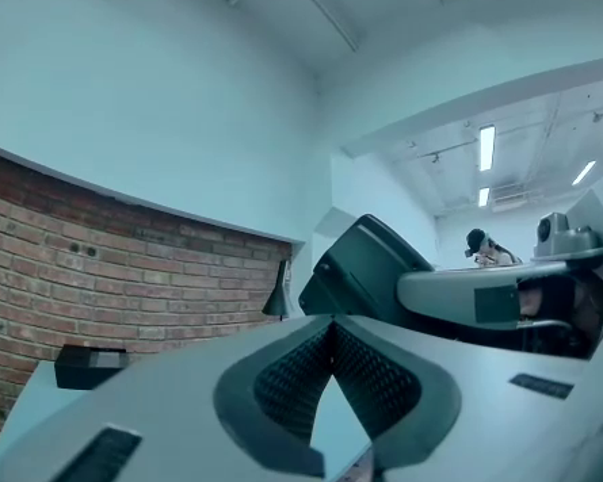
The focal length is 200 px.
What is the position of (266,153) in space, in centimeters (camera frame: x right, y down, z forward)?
(-21.5, -50.4, 112.2)

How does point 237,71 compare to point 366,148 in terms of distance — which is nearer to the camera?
point 237,71

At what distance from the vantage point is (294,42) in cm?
129.8

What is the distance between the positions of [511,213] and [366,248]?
21.642 feet

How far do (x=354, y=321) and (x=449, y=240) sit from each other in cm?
608.7

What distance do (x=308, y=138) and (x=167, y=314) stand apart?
141.3 cm

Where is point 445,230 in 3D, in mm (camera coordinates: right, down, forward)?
(3916, -196, 4758)

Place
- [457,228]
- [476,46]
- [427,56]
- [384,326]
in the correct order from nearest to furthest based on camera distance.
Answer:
1. [384,326]
2. [476,46]
3. [427,56]
4. [457,228]

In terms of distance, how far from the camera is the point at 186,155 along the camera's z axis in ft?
2.597

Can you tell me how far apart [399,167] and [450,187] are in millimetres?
1626

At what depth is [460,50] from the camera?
72.9 cm

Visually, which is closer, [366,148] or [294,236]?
[294,236]

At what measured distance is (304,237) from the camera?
128.9cm

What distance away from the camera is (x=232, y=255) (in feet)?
3.514

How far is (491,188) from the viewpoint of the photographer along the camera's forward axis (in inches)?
136.90

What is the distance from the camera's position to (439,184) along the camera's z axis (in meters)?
3.525

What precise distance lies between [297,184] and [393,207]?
1.933 meters

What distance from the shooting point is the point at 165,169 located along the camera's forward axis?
73.0 cm

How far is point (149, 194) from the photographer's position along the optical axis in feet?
2.249

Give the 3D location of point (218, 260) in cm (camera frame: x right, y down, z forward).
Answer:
(-41.6, 10.3, 101.5)

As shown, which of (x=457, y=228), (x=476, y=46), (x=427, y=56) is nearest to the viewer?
(x=476, y=46)

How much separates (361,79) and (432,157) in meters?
2.080

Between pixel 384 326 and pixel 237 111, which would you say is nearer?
pixel 384 326
